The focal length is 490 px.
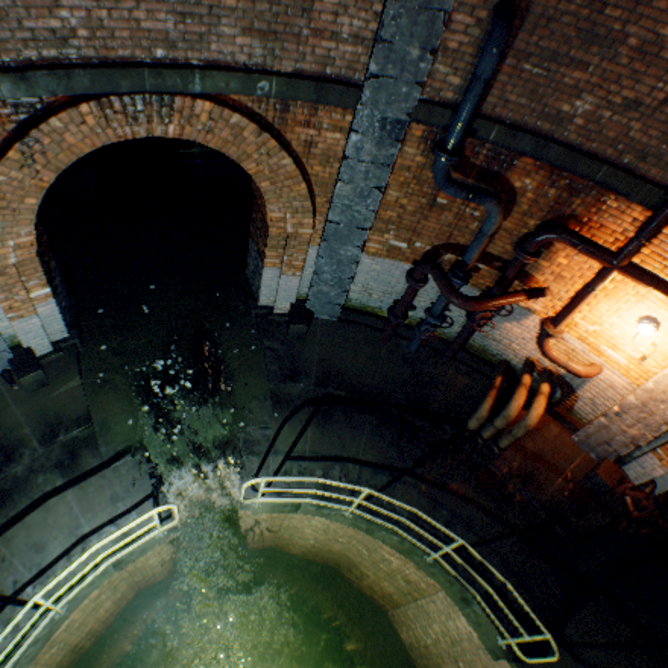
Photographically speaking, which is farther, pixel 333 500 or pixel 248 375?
pixel 248 375

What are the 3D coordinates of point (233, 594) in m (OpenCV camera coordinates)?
(-3.26, 8.33, 16.04)

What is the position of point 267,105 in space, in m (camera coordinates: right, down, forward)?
(-0.81, -2.81, 5.81)

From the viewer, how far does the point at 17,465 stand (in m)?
7.12

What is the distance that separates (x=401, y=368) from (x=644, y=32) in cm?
609

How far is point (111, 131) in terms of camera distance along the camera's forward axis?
5.52 m

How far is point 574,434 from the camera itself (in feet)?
29.1

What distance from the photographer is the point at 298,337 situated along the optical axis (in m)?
9.06

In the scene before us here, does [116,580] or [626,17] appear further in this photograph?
[116,580]

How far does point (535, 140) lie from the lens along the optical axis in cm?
585

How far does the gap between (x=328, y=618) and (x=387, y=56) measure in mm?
16157

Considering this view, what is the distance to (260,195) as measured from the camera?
24.4 ft

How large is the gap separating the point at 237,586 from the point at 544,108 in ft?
52.9

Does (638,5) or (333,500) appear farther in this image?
(333,500)

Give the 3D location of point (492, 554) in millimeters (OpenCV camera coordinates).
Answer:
(2509, 3478, 7938)

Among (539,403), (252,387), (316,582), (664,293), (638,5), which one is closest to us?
(638,5)

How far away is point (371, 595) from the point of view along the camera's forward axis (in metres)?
11.7

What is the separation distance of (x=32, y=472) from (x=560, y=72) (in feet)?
28.6

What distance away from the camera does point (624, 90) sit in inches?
206

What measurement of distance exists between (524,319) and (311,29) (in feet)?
18.0

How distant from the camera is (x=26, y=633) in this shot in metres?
6.17

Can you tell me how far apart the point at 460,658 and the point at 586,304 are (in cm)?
685

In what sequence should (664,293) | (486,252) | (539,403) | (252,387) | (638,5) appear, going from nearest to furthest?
(638,5) → (664,293) → (486,252) → (539,403) → (252,387)
